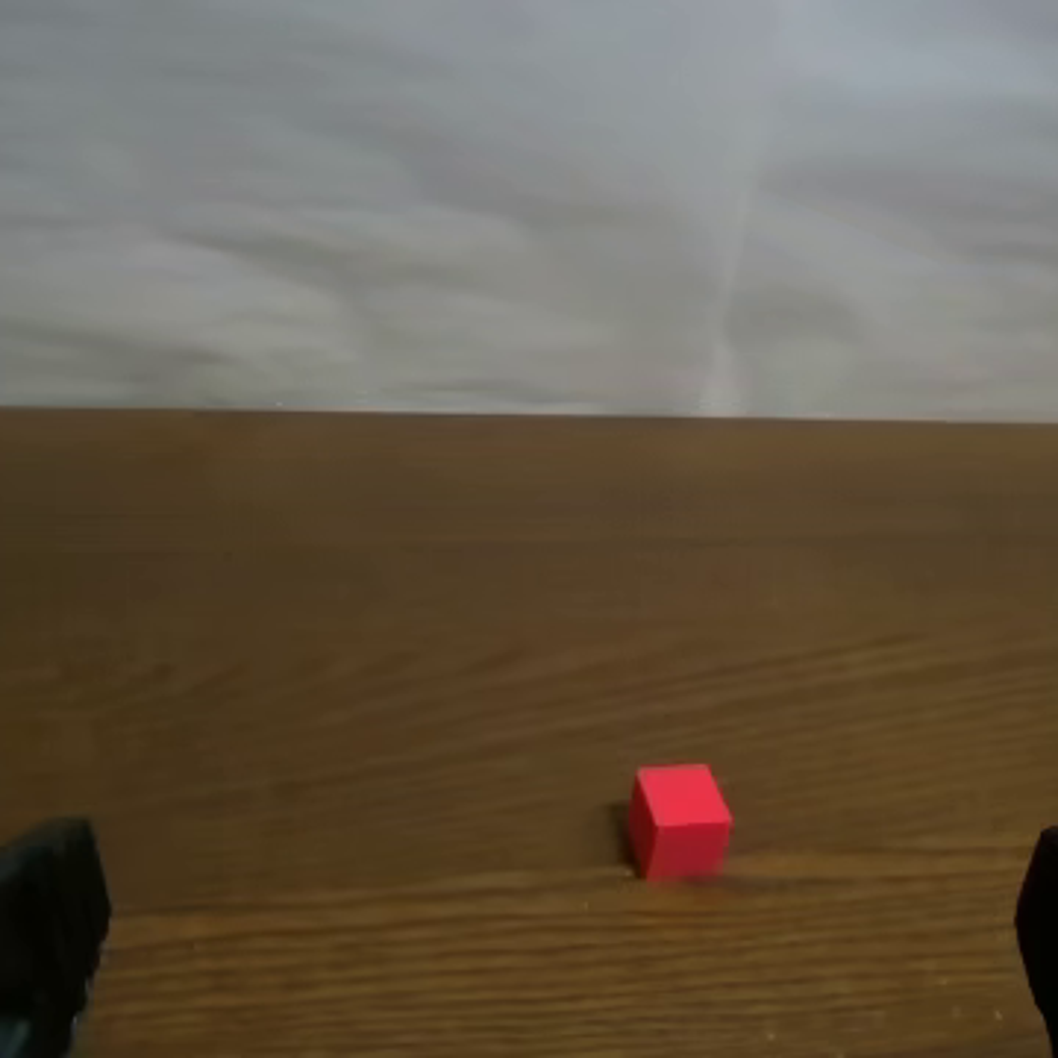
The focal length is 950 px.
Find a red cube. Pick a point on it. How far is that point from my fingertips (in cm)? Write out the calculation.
Where the fingertips would meet: pixel (554, 883), depth ≈ 9.7 cm
Red cube: pixel (677, 806), depth ≈ 31.5 cm
Ahead = object depth - fingertip depth = 31.5 - 9.7 = 21.8 cm
Right of the fingertips ≈ 4.1 cm
Down from the fingertips ≈ 5.5 cm
Total distance = √(ahead² + right² + down²) = √(21.8² + 4.1² + 5.5²) = 22.9 cm
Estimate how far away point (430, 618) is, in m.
0.436
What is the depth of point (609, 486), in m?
0.571
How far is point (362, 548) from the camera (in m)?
0.484
